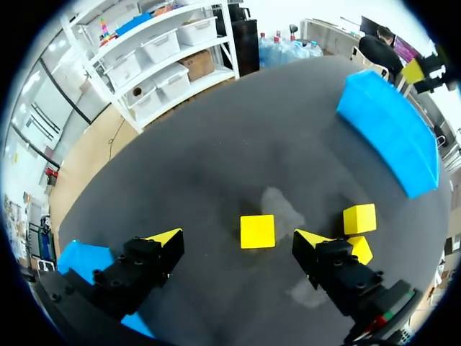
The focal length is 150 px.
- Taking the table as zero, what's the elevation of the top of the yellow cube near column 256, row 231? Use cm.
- It reaches 2.9cm.
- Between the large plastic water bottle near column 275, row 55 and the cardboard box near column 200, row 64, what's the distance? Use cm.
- Best guess: 76.2cm.
